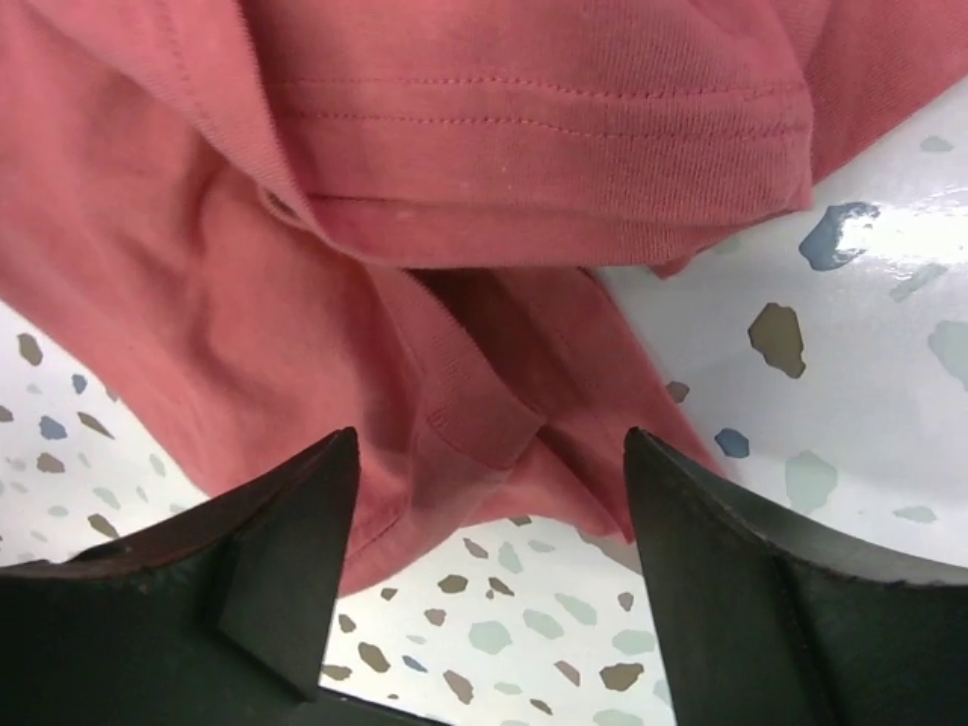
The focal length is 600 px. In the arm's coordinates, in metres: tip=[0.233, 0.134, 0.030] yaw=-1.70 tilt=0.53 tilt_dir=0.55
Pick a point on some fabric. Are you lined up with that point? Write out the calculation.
Fabric: at (310, 218)
Spot straight below the gripper: (490, 443)
Gap right in the image ≈ -0.024 m
Gap up in the image ≈ 0.060 m
Image right, in the arm's axes = (cos(yaw), sin(yaw)) = (cos(-1.70), sin(-1.70)) = (-0.129, -0.992)
Image up, in the arm's axes = (-sin(yaw), cos(yaw)) = (0.992, -0.129)
Move = gap right × image right + gap up × image up = -0.024 × (-0.129, -0.992) + 0.060 × (0.992, -0.129) = (0.063, 0.016) m
Target = tip + move = (0.233, 0.134) + (0.063, 0.016) = (0.296, 0.150) m
Length of the move = √(0.063² + 0.016²) = 0.065 m
Lined up (within 0.02 m)? 0.065 ≥ 0.02, so no
